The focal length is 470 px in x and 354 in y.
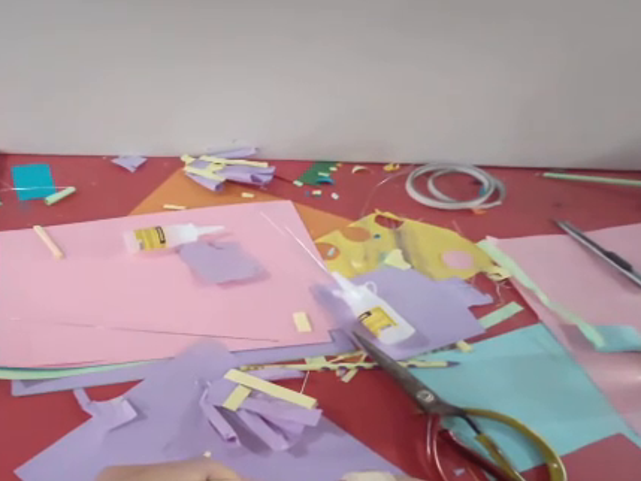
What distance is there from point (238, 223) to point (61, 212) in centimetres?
19.2

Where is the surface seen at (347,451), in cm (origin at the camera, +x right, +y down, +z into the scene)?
(2.6, 21.2, 35.1)

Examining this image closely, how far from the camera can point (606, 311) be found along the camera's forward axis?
0.539m

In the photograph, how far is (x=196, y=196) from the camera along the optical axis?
52.6 centimetres

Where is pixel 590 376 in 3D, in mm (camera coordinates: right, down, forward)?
(227, 162, 478)

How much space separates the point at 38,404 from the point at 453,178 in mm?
559

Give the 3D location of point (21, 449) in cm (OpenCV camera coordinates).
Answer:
(-21.4, 20.4, 27.6)

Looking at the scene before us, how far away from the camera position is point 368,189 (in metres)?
0.608

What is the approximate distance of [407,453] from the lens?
14.28 inches

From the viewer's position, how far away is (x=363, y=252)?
20.73 inches

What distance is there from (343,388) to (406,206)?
29.8cm

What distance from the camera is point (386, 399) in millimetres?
397

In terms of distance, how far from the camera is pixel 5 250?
16.26 inches

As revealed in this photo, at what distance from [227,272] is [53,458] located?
0.266 m

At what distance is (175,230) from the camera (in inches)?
17.87

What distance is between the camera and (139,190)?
0.521 m

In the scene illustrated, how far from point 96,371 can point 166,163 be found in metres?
0.344
